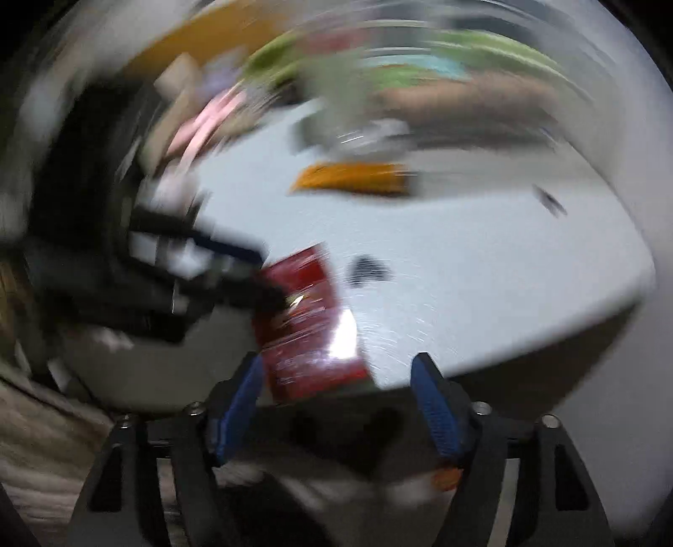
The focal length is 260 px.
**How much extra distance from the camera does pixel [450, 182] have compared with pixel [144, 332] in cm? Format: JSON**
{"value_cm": 13.2}

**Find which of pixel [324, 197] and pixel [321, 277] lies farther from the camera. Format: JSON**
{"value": "pixel [324, 197]"}

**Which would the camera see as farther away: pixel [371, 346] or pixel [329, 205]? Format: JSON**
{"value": "pixel [329, 205]"}

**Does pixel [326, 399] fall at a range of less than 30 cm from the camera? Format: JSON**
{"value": true}

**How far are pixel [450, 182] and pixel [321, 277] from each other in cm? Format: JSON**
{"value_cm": 15.7}

